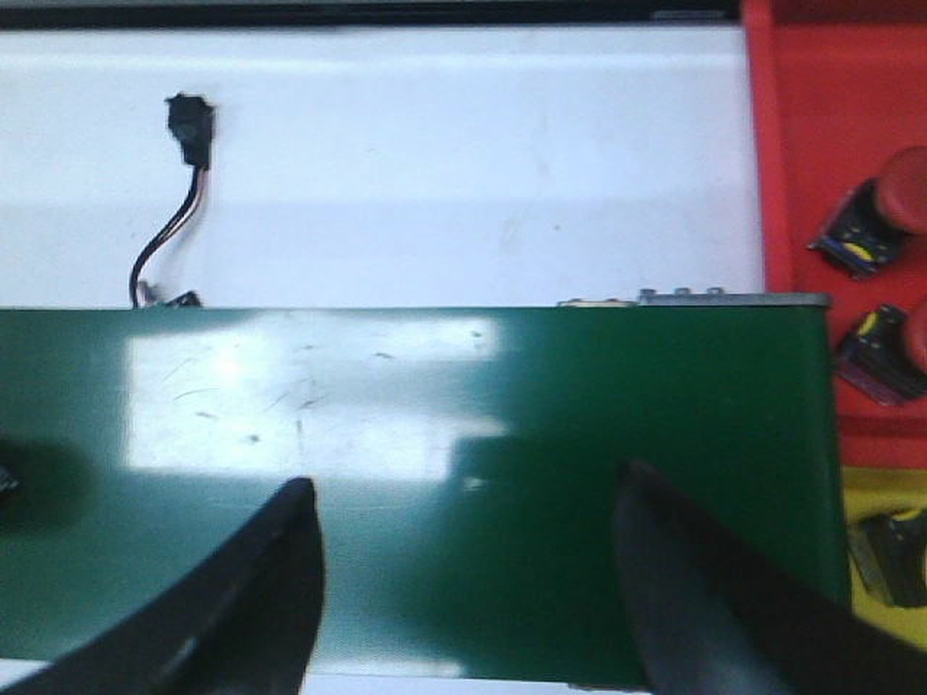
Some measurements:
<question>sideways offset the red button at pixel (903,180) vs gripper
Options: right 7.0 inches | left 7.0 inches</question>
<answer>right 7.0 inches</answer>
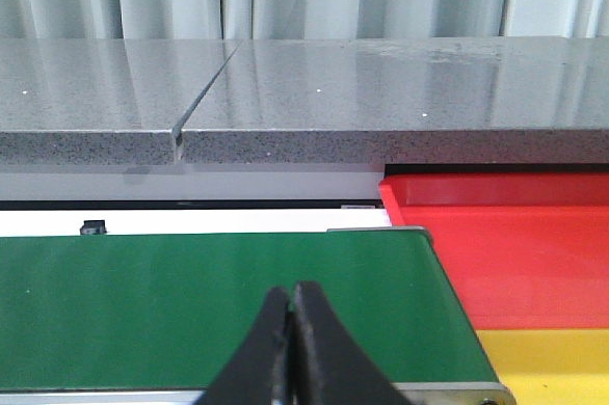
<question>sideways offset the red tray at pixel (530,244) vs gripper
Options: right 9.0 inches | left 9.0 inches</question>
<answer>right 9.0 inches</answer>
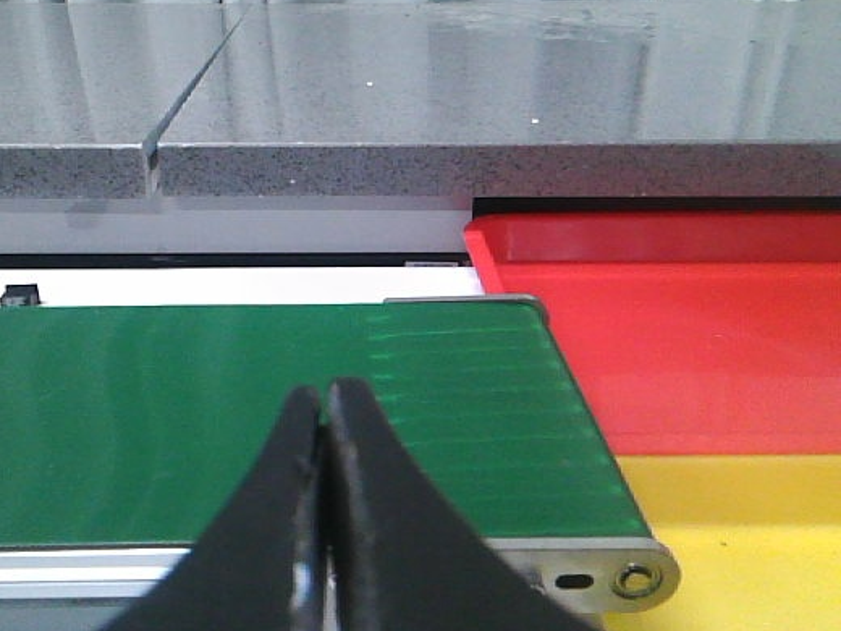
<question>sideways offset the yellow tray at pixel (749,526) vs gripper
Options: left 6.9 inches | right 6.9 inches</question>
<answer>right 6.9 inches</answer>
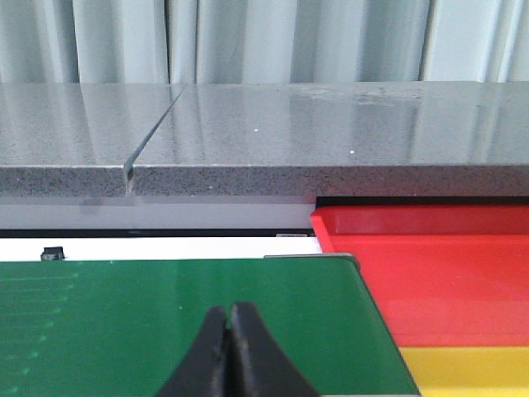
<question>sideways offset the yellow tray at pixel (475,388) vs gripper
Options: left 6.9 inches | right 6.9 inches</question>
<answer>right 6.9 inches</answer>
